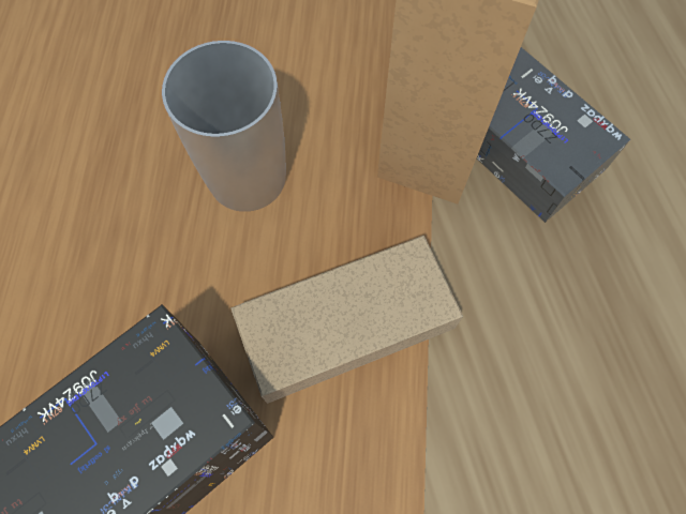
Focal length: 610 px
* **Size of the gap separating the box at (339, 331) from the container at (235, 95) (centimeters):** 5.0
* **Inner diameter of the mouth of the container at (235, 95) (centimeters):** 4.4
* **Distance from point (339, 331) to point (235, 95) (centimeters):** 12.2
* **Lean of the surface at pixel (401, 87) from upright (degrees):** 0
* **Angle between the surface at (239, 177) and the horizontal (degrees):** 88
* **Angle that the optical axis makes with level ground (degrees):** 69
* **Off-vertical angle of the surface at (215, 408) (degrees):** 90
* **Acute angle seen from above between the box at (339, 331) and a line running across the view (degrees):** 22
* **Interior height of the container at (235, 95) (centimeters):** 7.2
